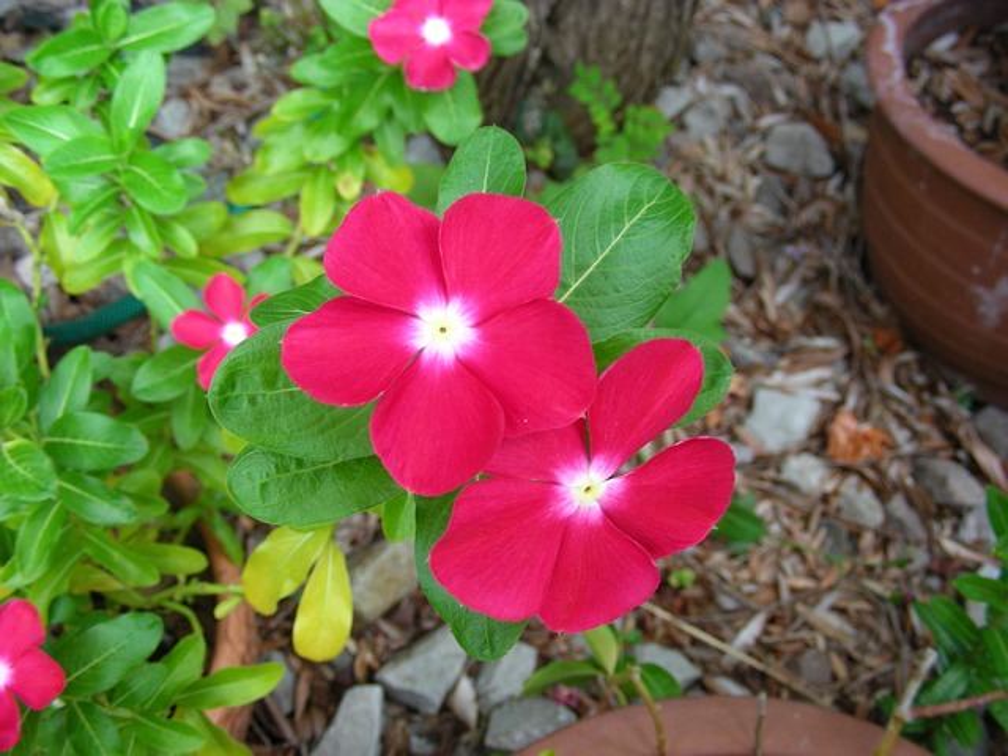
Query: Depth order question: does the gray rock seen at (424,671) come after the red-pink flower petal seen at (437,426) going away from the camera?
Result: Yes
Query: What's the distance from my viewpoint to the green leaf seen at (621,246)?
Result: Approx. 23.0 centimeters
Query: depth from camera for pixel (403,241)
Result: Approx. 20.5 centimeters
Query: distance the green leaf seen at (621,246) and the gray rock seen at (424,671)
Result: Approx. 19.6 centimeters
Query: how far away is the pink flower seen at (444,334) from the camera in this shot
Result: Approx. 20.7 centimeters
